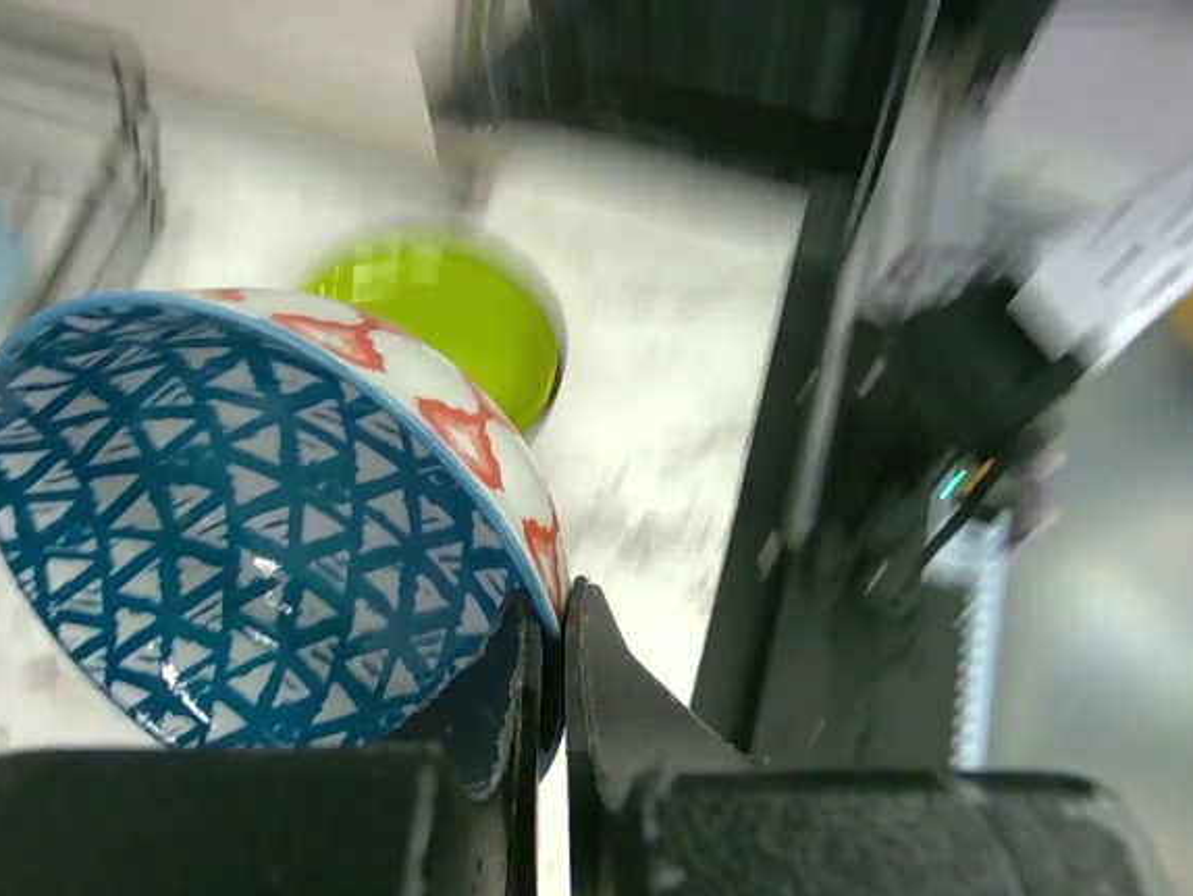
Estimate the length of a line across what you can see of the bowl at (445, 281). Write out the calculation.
Physical size ≈ 14.2 cm
Opposite edges: (360, 237), (563, 371)
Size in the image = √((563 − 360)² + (371 − 237)²) = 243 px
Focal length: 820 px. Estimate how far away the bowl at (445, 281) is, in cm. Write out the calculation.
Distance = focal length × physical size / size in the image = 820 × 14.2 / 243 = 47.9 cm
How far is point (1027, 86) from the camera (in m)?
0.592
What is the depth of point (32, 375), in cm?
13.7
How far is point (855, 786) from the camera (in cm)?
3.3
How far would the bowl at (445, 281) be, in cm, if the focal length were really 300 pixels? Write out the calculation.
Distance = focal length × physical size / size in the image = 300 × 14.2 / 243 = 17.5 cm
